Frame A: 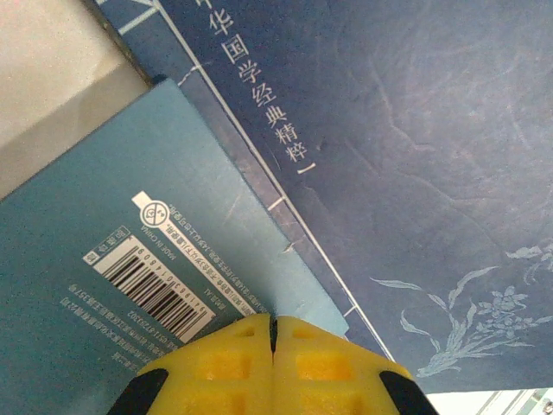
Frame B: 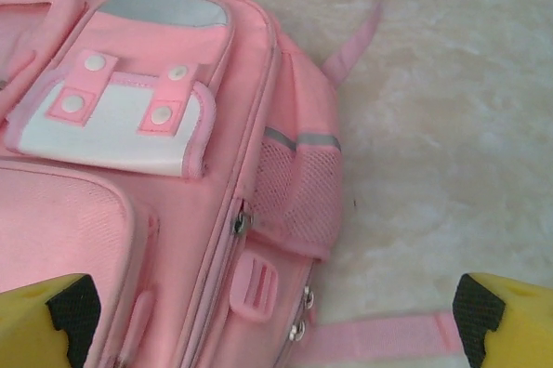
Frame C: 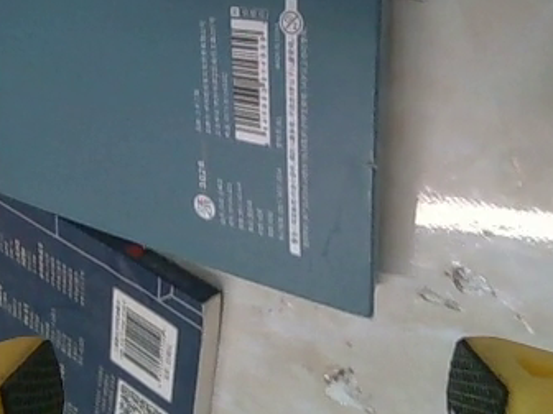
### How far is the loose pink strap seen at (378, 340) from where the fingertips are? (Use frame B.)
The gap is 8 inches.

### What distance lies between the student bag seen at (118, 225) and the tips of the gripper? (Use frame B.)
5 inches away.

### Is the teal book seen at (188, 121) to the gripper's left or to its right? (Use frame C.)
Left, as far as I can tell.

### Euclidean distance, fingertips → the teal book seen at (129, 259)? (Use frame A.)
I'd put it at 2 inches.

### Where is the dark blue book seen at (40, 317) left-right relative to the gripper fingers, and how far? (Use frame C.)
For the dark blue book seen at (40, 317): 3 inches left.

